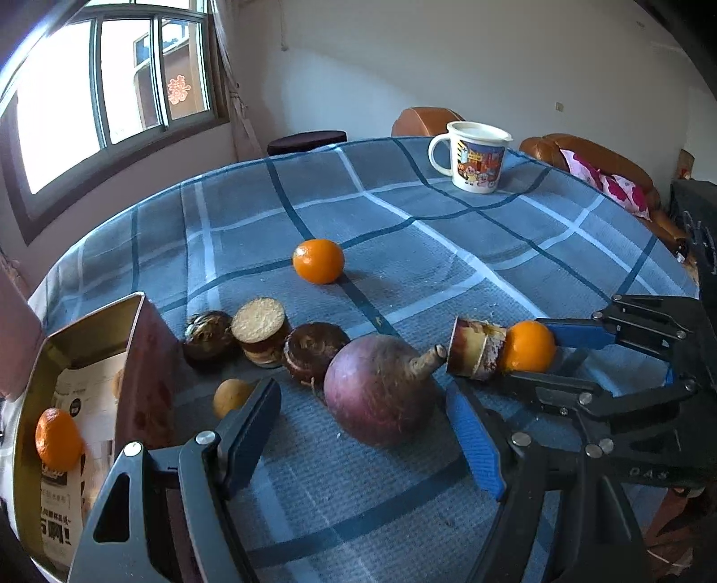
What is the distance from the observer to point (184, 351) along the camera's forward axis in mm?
147

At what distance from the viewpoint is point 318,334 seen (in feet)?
0.484

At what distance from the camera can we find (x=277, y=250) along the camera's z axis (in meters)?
0.254

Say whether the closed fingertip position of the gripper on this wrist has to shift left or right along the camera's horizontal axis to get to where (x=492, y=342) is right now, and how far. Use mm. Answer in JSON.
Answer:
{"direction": "right", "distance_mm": 68}

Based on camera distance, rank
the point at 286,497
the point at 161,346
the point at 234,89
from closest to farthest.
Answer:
the point at 286,497 → the point at 161,346 → the point at 234,89

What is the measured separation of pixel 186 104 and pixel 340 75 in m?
1.265

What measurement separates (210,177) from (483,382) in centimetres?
38.7

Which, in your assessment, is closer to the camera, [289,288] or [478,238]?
[289,288]

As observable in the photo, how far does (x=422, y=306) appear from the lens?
192mm

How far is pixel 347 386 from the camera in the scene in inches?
4.11

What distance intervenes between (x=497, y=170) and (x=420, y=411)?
37.6 cm

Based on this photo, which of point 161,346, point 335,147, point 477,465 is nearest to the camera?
point 477,465

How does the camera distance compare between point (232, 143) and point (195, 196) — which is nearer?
point (195, 196)

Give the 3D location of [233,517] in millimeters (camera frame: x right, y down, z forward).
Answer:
(-62, 101, 94)

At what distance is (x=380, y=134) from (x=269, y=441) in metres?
2.544

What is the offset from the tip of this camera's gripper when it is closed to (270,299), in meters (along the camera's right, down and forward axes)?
(-0.055, -0.040, 0.031)

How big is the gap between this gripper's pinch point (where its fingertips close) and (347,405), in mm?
28

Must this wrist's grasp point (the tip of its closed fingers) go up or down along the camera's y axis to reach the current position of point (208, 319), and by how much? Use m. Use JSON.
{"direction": "up", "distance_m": 0.029}

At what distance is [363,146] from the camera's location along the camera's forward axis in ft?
1.199

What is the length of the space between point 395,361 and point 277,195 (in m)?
0.294

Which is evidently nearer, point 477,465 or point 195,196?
point 477,465

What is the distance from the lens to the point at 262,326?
0.485 ft

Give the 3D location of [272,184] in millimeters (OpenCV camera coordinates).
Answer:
(-115, -162, 321)

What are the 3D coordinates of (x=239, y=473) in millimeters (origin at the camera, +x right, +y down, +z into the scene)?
(-36, 49, 66)

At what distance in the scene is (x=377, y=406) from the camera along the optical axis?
0.099m

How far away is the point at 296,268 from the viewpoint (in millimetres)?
206

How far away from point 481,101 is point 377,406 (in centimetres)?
267.3
